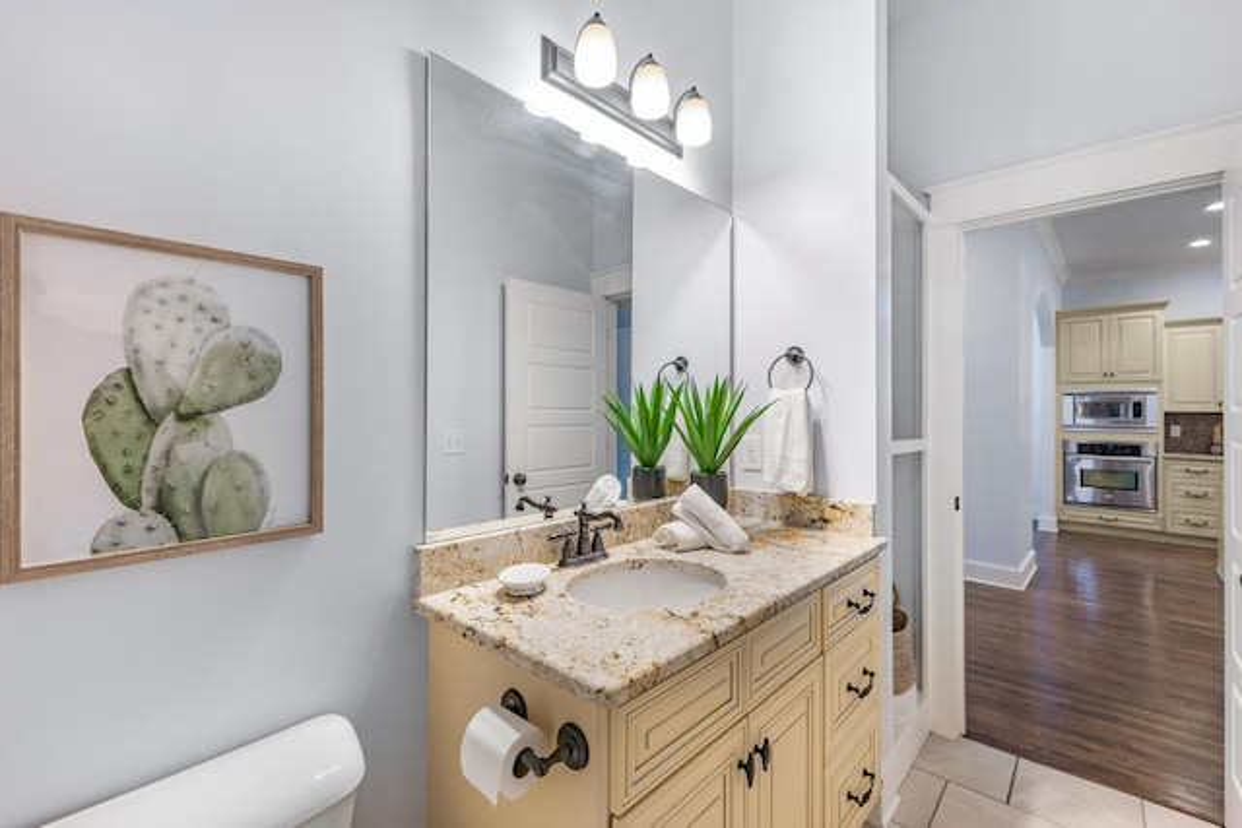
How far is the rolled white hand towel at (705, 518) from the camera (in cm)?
156.8
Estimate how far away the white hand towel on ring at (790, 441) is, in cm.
181.7
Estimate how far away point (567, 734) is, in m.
0.881
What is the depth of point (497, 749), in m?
0.891
